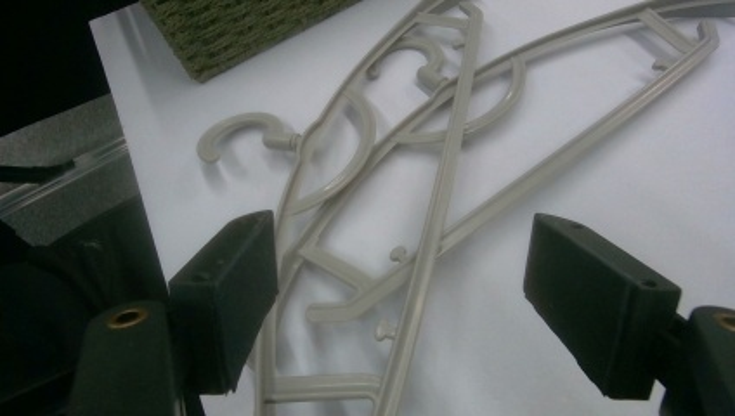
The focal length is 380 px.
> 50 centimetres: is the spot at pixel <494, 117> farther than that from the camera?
no
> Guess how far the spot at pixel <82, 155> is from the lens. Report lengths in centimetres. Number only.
131.5
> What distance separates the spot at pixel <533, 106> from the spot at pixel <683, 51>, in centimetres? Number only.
11.3
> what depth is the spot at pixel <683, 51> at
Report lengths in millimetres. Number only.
267
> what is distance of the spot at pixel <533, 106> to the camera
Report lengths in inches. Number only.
10.7
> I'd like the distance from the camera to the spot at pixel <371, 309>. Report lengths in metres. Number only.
0.213
